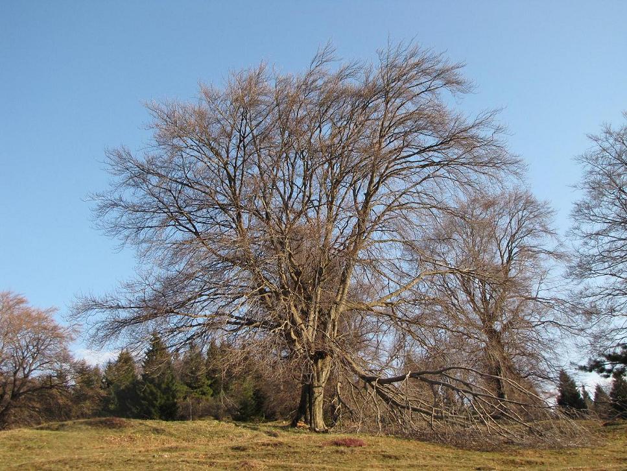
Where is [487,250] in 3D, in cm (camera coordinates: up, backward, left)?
(-57, -2114, -651)

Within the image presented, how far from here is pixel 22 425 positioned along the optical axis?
34.3 meters

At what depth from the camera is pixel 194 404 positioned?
34.0 meters

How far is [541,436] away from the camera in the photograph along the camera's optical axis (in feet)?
37.8

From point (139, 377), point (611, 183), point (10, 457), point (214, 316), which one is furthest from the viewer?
point (139, 377)

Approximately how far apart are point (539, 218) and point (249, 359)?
16541 mm

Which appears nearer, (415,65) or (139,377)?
(415,65)

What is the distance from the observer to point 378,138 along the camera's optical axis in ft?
51.6

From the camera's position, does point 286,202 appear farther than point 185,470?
Yes

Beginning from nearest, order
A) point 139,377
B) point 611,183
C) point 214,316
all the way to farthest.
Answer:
point 214,316
point 611,183
point 139,377

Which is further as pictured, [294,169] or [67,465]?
[294,169]

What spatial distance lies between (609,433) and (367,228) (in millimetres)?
8992

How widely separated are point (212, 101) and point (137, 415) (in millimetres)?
25902

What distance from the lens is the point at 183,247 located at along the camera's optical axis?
13438mm

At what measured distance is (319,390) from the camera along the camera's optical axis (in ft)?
48.5

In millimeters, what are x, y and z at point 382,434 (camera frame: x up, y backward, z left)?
(-4582, -13016, -1585)

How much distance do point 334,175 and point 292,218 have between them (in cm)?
181

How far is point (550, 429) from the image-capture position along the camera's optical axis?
11.6 metres

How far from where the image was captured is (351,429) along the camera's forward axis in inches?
537

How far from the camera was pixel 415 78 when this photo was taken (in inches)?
620

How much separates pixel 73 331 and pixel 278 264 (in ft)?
79.7

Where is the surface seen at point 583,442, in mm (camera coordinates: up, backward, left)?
(-4246, -11570, -5542)

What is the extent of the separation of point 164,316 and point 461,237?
858 cm
